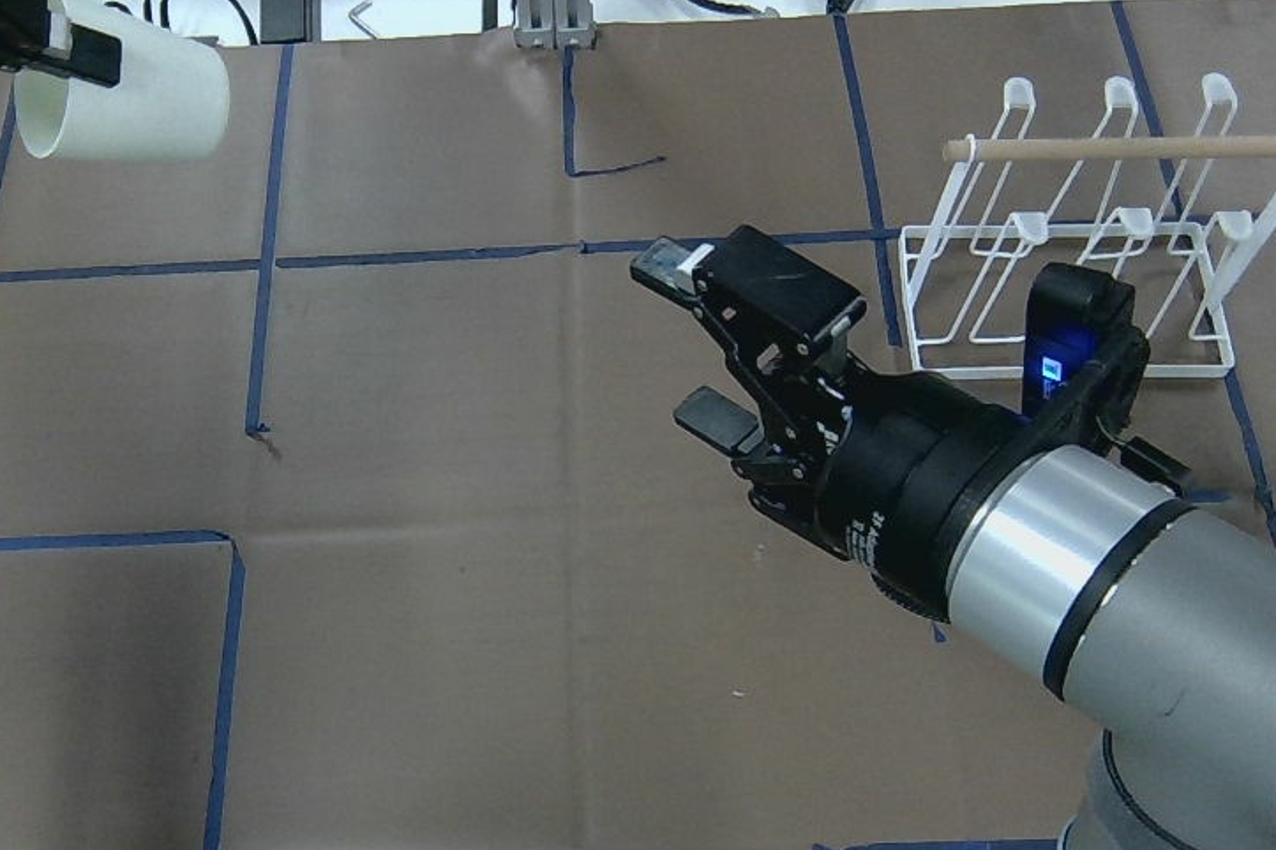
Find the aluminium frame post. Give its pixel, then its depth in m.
(551, 2), 1.026 m
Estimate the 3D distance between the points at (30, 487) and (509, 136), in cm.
47.8
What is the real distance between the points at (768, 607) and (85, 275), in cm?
60.6
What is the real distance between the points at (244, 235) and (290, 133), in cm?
11.1
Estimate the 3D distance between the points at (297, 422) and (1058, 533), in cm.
65.6
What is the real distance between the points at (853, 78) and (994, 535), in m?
0.755
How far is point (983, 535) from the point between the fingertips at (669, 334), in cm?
18.2
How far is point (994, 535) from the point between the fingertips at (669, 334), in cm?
18.6
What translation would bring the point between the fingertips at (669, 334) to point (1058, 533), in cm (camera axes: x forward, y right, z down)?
-14.6, 10.8, 8.7
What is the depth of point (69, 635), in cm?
86.9
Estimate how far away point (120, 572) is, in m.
0.891
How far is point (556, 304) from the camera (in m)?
0.959
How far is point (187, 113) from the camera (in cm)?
59.5
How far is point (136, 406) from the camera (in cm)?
94.7
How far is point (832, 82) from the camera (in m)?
1.036
